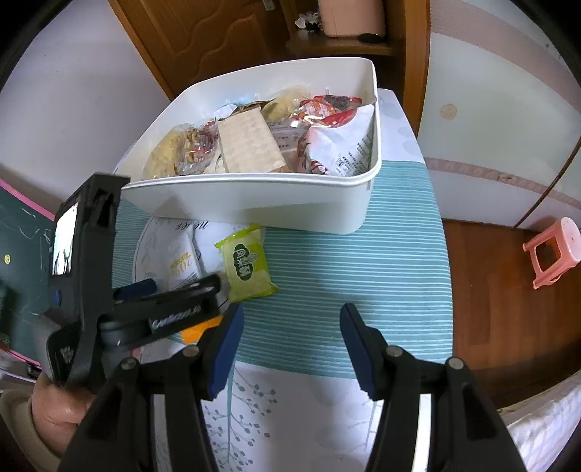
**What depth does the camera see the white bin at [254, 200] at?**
Approximately 0.174 m.

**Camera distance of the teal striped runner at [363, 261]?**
Approximately 0.189 m.

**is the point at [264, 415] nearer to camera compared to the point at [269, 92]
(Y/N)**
Y.

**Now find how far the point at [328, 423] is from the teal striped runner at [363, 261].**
Approximately 0.144 m.

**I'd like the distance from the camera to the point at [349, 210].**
Approximately 0.157 m.

